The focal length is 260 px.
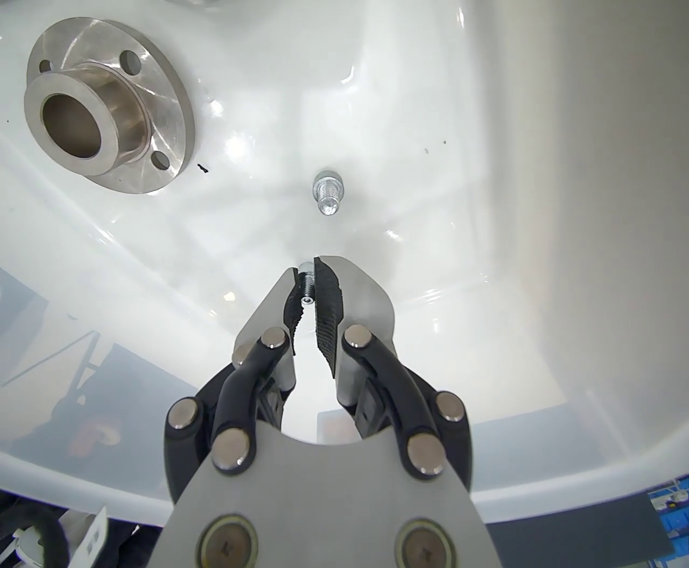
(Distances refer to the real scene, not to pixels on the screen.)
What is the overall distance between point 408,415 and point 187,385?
0.708 ft

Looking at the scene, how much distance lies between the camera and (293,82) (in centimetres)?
8.5

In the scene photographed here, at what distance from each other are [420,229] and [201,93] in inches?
4.04

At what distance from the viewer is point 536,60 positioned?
7.5cm

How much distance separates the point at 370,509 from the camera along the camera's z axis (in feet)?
0.16

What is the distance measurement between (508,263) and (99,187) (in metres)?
0.20

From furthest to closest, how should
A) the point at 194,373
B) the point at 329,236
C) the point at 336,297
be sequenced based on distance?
the point at 194,373 > the point at 329,236 > the point at 336,297

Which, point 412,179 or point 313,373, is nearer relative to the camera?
point 412,179

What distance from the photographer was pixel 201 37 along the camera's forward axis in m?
0.08

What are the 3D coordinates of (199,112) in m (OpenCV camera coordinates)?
(-0.047, -0.057, 0.090)

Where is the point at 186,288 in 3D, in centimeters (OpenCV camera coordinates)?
(-8.5, 0.9, 15.0)

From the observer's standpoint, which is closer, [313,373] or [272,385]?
[272,385]

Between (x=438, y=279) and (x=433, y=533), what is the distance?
0.12 m

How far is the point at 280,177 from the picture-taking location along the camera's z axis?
106mm

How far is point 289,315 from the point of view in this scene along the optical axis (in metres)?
0.10

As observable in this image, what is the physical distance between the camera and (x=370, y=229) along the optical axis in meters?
0.12

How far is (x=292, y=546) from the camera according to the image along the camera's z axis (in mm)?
44

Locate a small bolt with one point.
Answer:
[306,288]
